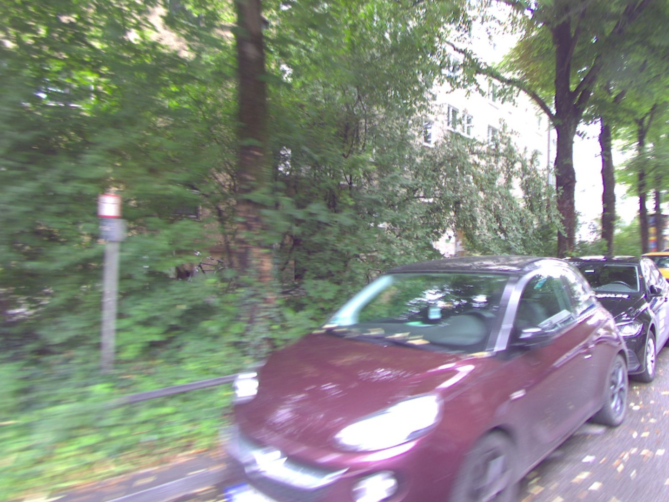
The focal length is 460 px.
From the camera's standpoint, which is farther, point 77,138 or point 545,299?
point 77,138

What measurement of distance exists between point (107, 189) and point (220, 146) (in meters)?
1.33

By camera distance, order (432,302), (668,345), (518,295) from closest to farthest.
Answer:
(518,295) < (432,302) < (668,345)

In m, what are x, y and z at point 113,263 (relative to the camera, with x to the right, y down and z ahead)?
(-1.98, 0.11, 4.34)

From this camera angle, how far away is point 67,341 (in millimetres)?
5053

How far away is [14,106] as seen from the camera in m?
4.55

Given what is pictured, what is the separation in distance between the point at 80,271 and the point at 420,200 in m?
6.60

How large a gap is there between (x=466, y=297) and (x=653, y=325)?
114 inches

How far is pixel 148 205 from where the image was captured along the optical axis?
19.1ft

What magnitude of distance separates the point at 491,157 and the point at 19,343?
8.64 m

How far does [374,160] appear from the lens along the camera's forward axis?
8134 mm

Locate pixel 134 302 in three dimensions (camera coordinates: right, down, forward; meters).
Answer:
(-2.12, 0.53, 5.10)

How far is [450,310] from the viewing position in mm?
4412

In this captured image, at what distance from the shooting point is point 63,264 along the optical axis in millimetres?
4656

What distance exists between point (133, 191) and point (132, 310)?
3.89 feet

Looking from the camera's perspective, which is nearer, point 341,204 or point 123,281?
point 123,281

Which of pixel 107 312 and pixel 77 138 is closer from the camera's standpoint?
pixel 107 312

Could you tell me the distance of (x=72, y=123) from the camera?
5.84 metres

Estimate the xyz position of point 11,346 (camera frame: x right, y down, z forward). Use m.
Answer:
(-3.25, 0.93, 4.93)

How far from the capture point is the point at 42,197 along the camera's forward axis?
4804mm

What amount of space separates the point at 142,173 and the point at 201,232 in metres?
0.88

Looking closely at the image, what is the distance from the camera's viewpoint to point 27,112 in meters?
5.45

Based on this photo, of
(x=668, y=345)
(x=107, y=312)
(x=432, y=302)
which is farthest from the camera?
(x=668, y=345)
